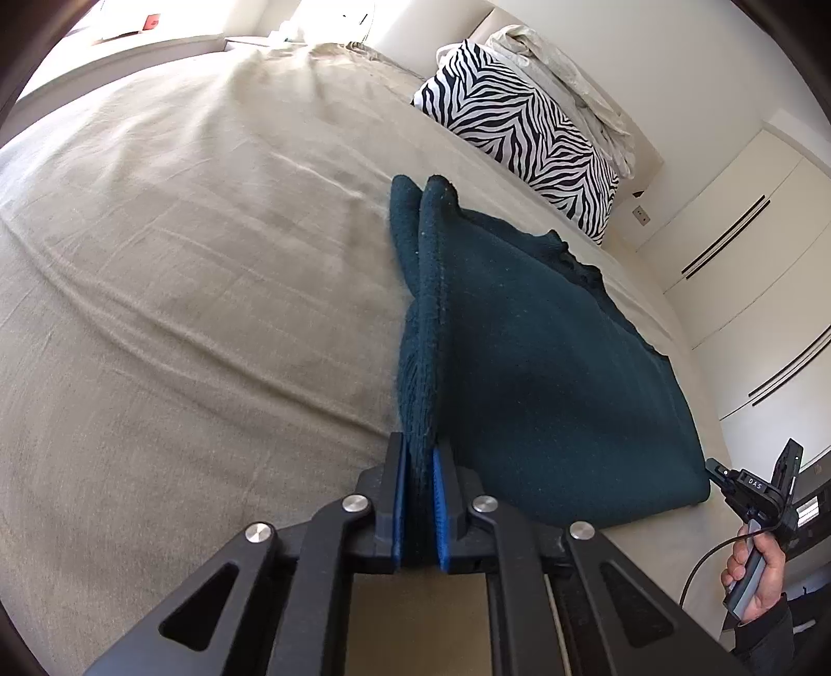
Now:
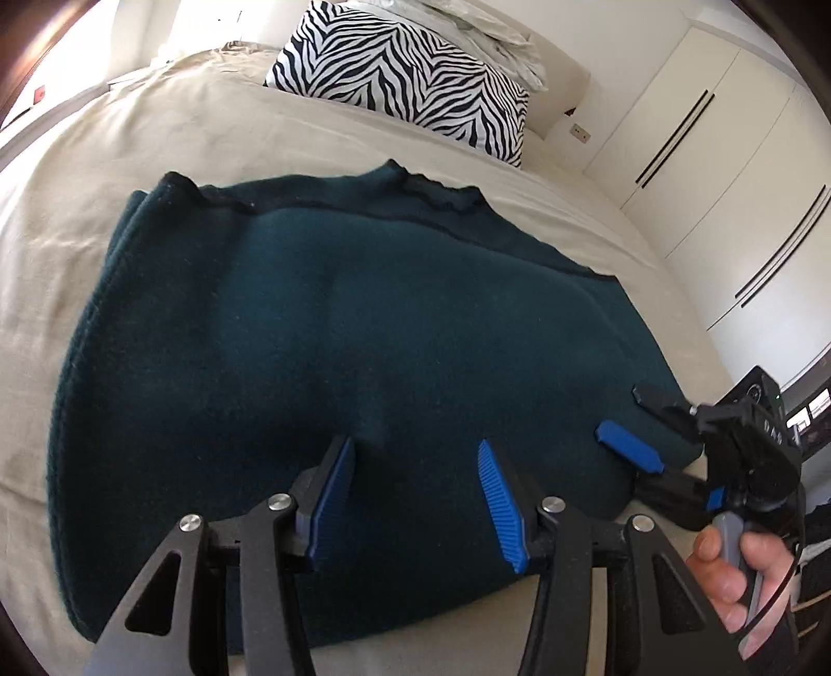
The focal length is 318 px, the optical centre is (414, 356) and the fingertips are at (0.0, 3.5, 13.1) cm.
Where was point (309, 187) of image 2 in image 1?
[513, 234]
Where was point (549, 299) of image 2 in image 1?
[640, 362]
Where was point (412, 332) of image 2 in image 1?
[593, 360]
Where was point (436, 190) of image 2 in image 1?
[575, 263]
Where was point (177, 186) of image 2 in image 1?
[450, 192]
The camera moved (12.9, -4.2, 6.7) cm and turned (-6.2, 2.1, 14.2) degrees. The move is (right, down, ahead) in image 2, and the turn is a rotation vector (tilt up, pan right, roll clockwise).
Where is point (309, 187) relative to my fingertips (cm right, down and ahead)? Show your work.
Same point in image 1: (513, 234)
Lens distortion: too large to triangulate
Estimated depth ≈ 20.2 cm
Right of the camera ≈ -7.8 cm
Down from the camera ≈ -12.4 cm
Offset = (right, down, depth) - fingertips = (-7.8, -12.4, 20.2) - (0.0, 3.5, 13.1) = (-7.8, -15.9, 7.1) cm
If I closed now, would that point be between the fingertips? no
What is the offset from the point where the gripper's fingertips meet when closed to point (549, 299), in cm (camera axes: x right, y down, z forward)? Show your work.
Same point in image 1: (640, 362)
Lens distortion: too large to triangulate
Estimated depth ≈ 23.3 cm
Right of the camera ≈ 10.7 cm
Down from the camera ≈ -4.5 cm
Offset = (right, down, depth) - fingertips = (10.7, -4.5, 23.3) - (0.0, 3.5, 13.1) = (10.7, -8.0, 10.2) cm
If I closed now, would that point be between the fingertips? no
